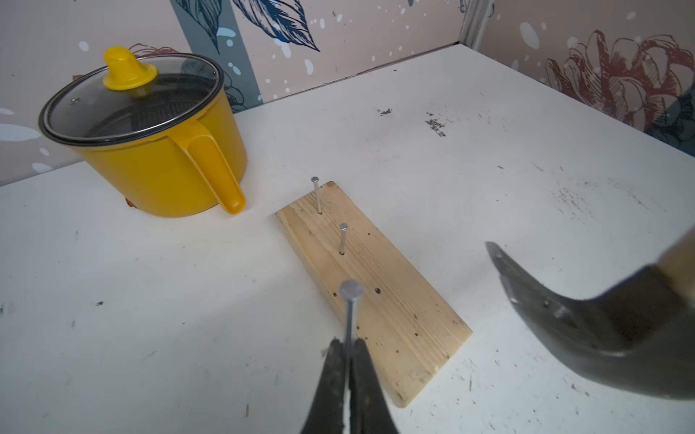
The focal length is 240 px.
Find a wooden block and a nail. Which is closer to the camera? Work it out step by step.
Wooden block: at (413, 332), depth ≈ 19.8 cm
Nail: at (344, 226), depth ≈ 24.3 cm
Depths: 19.8 < 24.3
Closer to the camera: wooden block
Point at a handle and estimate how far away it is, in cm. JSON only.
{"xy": [189, 134], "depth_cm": 22.6}
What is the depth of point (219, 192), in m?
0.259
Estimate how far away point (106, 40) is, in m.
0.350
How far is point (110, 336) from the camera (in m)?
0.236
